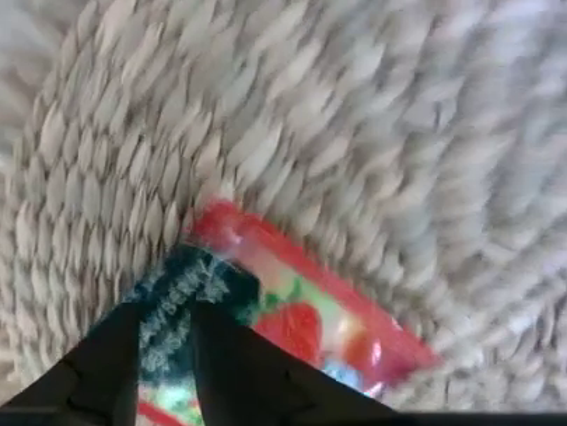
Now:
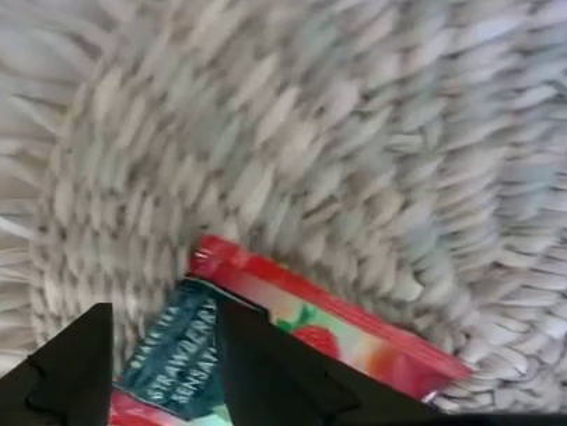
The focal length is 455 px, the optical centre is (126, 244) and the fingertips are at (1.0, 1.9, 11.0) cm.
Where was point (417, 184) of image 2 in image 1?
[420, 165]
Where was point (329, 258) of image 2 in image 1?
[320, 231]
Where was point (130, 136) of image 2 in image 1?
[137, 69]
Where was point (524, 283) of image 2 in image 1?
[499, 278]
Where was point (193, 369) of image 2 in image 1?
[170, 333]
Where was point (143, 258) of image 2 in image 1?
[130, 209]
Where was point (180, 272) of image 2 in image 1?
[167, 227]
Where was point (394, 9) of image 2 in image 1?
out of view
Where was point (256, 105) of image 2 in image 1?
[276, 55]
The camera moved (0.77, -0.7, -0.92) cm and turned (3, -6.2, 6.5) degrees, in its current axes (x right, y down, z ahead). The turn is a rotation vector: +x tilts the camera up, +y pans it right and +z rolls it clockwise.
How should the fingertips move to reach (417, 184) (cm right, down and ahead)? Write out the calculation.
Match in image 1: (420, 165)
Lens distortion: small
Without the rotation = (420, 165) rotated by (-3, 6.2, -6.5) degrees = (481, 146)
Shift in x = 481 - 417 = 64 px
Pixels from centre = 481 - 126 = 355 px
Depth = (focal length · move right - pixels from centre · move ahead) / shift = (455 · 0.77 - 355 · (-0.92)) / 64 = (350.35 - (-326.6)) / 64 = 676.95 / 64 = 10.6 cm
Right of the camera = (x - centre x) · depth / focal length = (417 - 126) · 10.6 / 455 = 6.8 cm
Down from the camera = (y - centre y) · depth / focal length = (184 - 244) · 10.6 / 455 = -1.4 cm
Offset = (right, down, depth) - fingertips = (6.8, -1.4, 10.6) - (1.0, 1.9, 11.0) = (5.8, -3.3, -0.4) cm
Between the fingers? no
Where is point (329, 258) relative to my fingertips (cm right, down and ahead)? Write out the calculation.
Match in image 1: (320, 231)
Lens distortion: small
Without the rotation = (320, 231) rotated by (-3, 6.2, -6.5) degrees = (379, 229)
Shift in x = 379 - 329 = 50 px
Pixels from centre = 379 - 126 = 253 px
Depth = (focal length · move right - pixels from centre · move ahead) / shift = (455 · 0.77 - 253 · (-0.92)) / 50 = (350.35 - (-232.76)) / 50 = 583.11 / 50 = 11.7 cm
Right of the camera = (x - centre x) · depth / focal length = (329 - 126) · 11.7 / 455 = 5.2 cm
Down from the camera = (y - centre y) · depth / focal length = (258 - 244) · 11.7 / 455 = 0.4 cm
Offset = (right, down, depth) - fingertips = (5.2, 0.4, 11.7) - (1.0, 1.9, 11.0) = (4.2, -1.5, 0.7) cm
Between the fingers? maybe
